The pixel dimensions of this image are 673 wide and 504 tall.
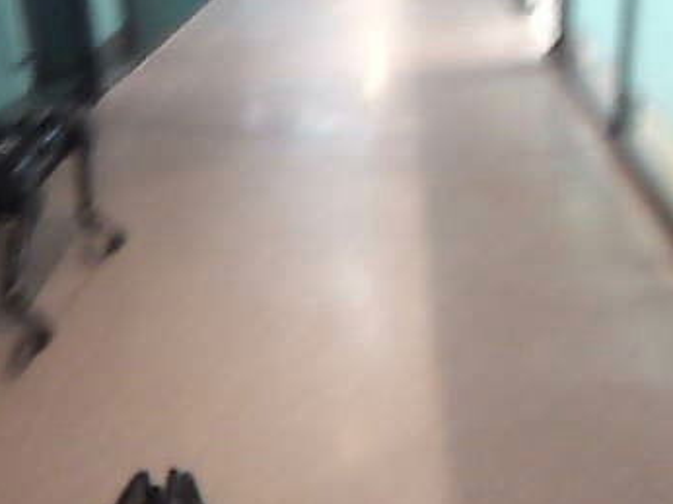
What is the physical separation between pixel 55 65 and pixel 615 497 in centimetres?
342.0

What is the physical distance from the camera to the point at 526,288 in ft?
8.01

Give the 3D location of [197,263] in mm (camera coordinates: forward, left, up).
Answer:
(2661, 420, -37)

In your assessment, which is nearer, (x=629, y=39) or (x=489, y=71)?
(x=629, y=39)

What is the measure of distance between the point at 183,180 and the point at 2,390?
134.1 cm

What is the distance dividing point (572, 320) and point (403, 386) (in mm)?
508

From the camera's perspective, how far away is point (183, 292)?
8.204 ft

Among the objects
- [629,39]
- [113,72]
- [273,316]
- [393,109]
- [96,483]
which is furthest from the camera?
[113,72]

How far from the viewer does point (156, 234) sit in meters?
2.86

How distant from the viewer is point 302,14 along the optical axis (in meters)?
5.32

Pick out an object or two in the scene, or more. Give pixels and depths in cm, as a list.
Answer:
- robot dog (2, 191): 221.0 cm

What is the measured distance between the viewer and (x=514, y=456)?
1833mm

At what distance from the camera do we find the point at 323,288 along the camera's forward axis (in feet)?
8.16

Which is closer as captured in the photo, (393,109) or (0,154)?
(0,154)

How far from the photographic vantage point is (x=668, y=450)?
72.50 inches

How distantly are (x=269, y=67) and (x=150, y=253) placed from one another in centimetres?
222.4

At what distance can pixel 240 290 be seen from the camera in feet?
8.19

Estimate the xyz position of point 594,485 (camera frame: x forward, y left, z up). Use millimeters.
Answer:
(1759, -474, -429)
